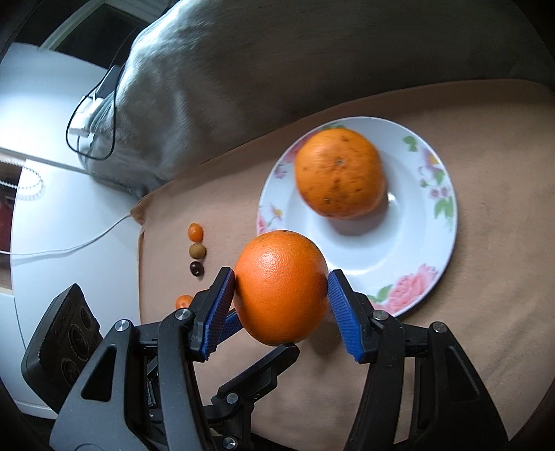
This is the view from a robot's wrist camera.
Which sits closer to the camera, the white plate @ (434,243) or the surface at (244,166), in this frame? The white plate @ (434,243)
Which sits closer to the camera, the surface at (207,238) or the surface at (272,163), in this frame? The surface at (272,163)
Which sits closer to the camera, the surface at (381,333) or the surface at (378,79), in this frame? The surface at (381,333)
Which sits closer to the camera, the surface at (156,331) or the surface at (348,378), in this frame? The surface at (156,331)
